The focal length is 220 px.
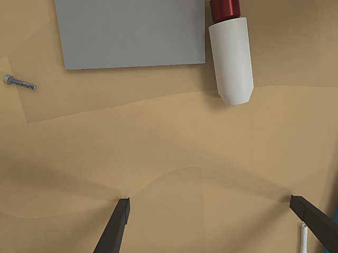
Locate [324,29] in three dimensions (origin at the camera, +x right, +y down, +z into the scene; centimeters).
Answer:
(8.7, -5.4, 12.3)

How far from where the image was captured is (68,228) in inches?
6.09

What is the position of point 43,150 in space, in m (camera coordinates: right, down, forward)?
(-0.080, 0.015, 0.140)

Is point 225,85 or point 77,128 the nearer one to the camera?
point 225,85

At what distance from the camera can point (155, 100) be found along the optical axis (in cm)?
13.3

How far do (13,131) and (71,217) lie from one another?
0.068 meters

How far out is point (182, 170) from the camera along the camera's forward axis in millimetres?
144

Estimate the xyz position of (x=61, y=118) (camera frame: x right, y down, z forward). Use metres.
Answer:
(-0.066, -0.005, 0.135)

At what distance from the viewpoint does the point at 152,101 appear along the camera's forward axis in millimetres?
133

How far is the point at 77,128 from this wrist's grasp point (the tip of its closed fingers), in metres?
0.097

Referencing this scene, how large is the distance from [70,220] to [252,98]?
0.145 m

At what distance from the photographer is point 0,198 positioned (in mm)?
149

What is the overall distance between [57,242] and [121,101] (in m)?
0.113

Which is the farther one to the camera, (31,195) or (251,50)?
(31,195)

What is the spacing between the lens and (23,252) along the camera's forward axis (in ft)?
0.523

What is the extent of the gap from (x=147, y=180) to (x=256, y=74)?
95 mm

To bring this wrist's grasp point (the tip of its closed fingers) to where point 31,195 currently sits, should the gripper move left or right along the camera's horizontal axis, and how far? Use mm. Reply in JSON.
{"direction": "left", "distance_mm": 120}

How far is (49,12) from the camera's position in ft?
0.396

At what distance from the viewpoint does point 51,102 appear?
13.3 cm

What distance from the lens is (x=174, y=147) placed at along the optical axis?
140mm

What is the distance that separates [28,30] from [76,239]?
0.139 meters

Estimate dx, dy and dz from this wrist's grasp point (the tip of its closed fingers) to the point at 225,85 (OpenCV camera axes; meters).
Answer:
(0.002, -0.071, -0.030)

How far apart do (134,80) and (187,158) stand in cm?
5.9
